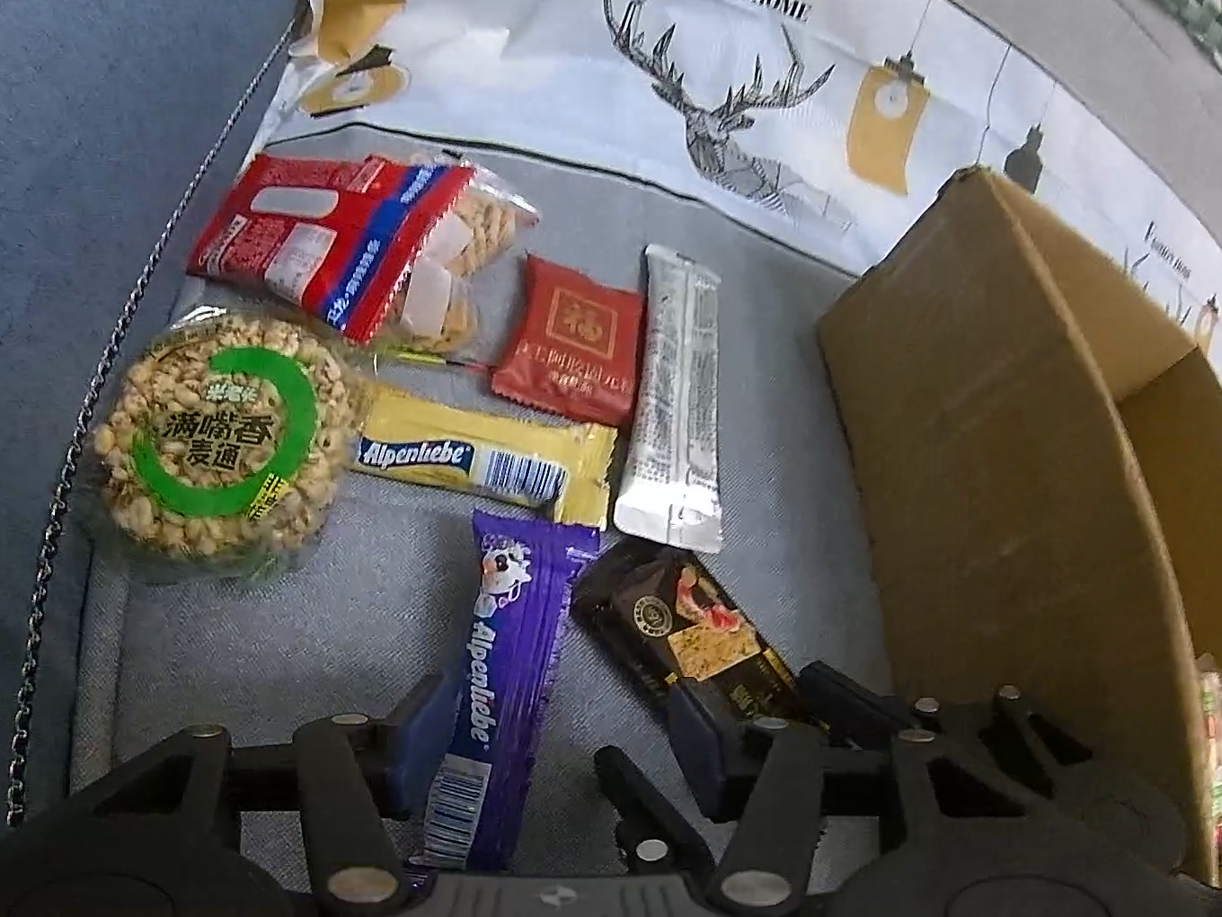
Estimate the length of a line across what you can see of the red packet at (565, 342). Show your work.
True size ≈ 5.1 cm
Edges: (514, 325), (638, 368)
Size in the image = √((638 - 514)² + (368 - 325)²) = 131 px
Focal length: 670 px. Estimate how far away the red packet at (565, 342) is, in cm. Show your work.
Depth = focal length · true size / size in the image = 670 · 5.1 / 131 = 26.1 cm
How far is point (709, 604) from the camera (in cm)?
21.4
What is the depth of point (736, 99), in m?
0.395
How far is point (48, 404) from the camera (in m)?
0.130
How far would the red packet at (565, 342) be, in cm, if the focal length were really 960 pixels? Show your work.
Depth = focal length · true size / size in the image = 960 · 5.1 / 131 = 37.4 cm
